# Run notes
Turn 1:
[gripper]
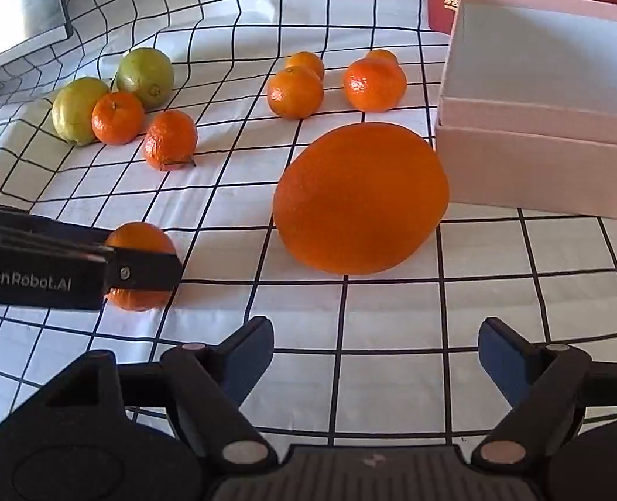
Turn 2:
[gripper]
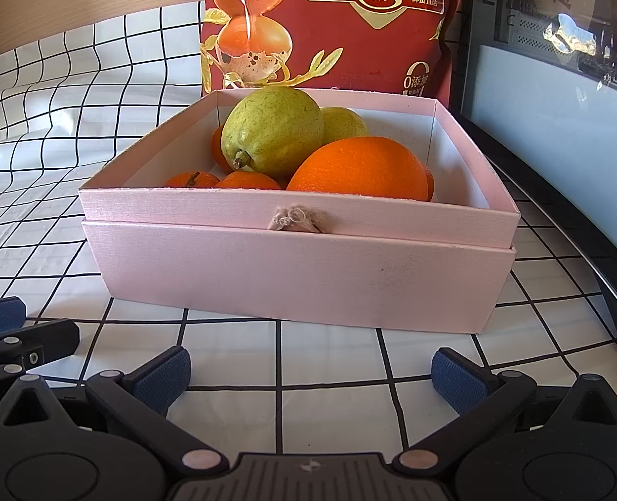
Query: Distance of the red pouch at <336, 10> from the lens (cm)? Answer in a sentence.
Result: The red pouch at <336, 10> lies at roughly 26.6cm from the camera.
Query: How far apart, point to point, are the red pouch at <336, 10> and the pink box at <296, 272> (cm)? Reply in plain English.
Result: Straight-line distance, the red pouch at <336, 10> to the pink box at <296, 272>: 24.2cm.
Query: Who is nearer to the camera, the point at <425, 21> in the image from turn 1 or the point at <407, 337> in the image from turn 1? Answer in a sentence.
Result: Between the point at <425, 21> in the image from turn 1 and the point at <407, 337> in the image from turn 1, the one that comes first in depth is the point at <407, 337> in the image from turn 1.
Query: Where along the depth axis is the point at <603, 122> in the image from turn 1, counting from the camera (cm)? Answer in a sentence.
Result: The distance from the camera to the point at <603, 122> in the image from turn 1 is 16.6cm.
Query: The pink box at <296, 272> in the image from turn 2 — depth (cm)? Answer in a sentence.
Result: The photo places the pink box at <296, 272> in the image from turn 2 at a depth of 15.7cm.
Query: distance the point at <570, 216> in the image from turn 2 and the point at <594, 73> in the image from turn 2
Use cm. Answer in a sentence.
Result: The Euclidean distance from the point at <570, 216> in the image from turn 2 to the point at <594, 73> in the image from turn 2 measures 14.6cm.
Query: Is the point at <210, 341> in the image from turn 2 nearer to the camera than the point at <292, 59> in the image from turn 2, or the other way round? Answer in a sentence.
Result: Between the point at <292, 59> in the image from turn 2 and the point at <210, 341> in the image from turn 2, the one closer to the camera is the point at <210, 341> in the image from turn 2.
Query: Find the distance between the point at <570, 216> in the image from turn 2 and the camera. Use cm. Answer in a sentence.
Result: The photo places the point at <570, 216> in the image from turn 2 at a depth of 19.3cm.
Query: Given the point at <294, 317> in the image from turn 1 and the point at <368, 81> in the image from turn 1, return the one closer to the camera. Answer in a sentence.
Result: Depth-wise, of the point at <294, 317> in the image from turn 1 and the point at <368, 81> in the image from turn 1, the nearer is the point at <294, 317> in the image from turn 1.
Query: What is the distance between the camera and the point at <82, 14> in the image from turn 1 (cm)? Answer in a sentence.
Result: The photo places the point at <82, 14> in the image from turn 1 at a depth of 43.3cm.
